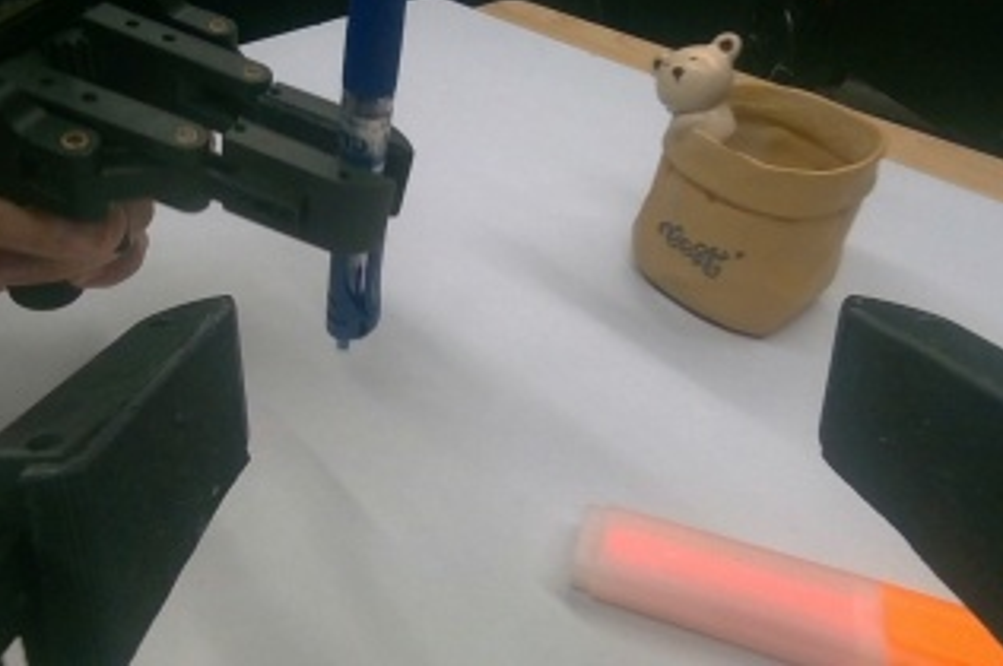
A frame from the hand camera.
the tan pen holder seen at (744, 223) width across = 73 millimeters.
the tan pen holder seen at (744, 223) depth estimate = 251 millimeters.
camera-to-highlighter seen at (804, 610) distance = 178 millimeters.
